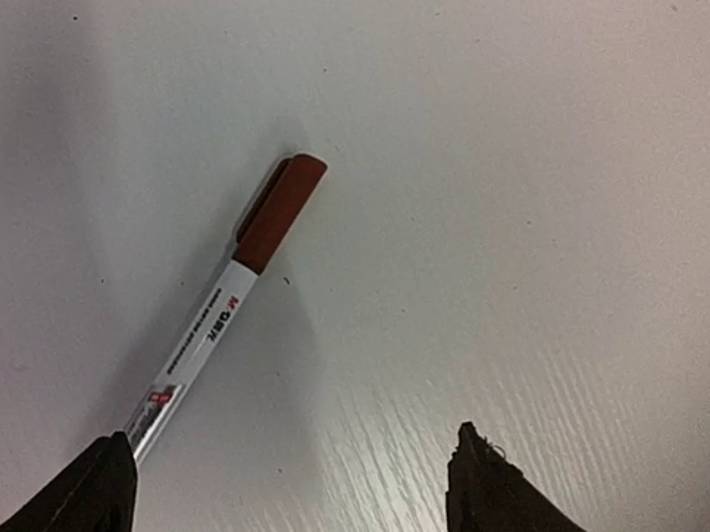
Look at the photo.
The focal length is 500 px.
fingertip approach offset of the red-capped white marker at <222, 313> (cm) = 6
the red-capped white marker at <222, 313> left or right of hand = left
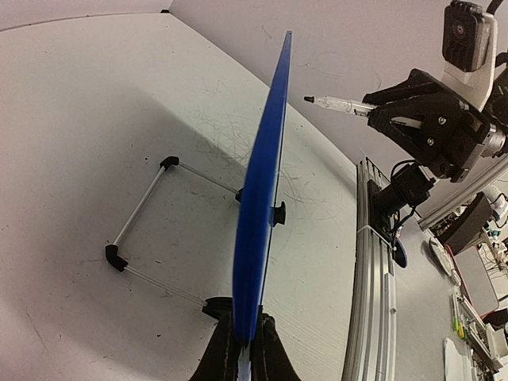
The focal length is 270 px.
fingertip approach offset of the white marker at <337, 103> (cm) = 12
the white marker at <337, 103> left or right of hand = right
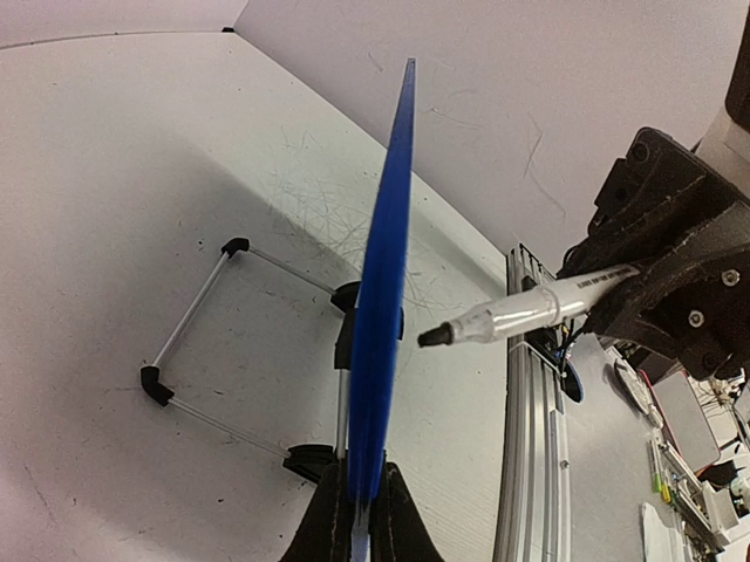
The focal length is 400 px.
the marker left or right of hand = right
